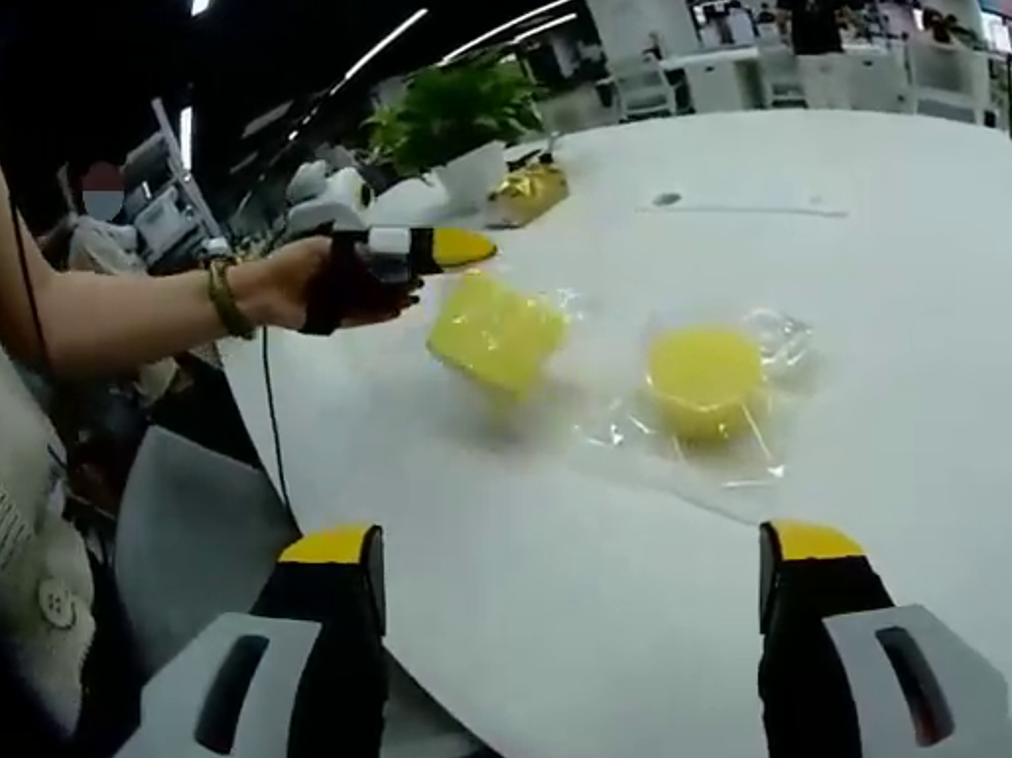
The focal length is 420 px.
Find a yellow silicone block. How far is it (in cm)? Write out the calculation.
Position in the image: (495, 333)
Opposite edges: (443, 309), (545, 360)
Apparent span = sqrt((545 - 443)^2 + (360 - 309)^2) = 114 px
Physical span ≈ 8.9 cm
Distance = focal length * physical span / apparent span = 420 * 8.9 / 114 = 32.8 cm
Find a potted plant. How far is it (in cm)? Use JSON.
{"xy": [459, 113], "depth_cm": 68.8}
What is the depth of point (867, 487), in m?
0.184
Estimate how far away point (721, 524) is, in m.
0.209
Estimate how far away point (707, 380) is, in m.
0.243
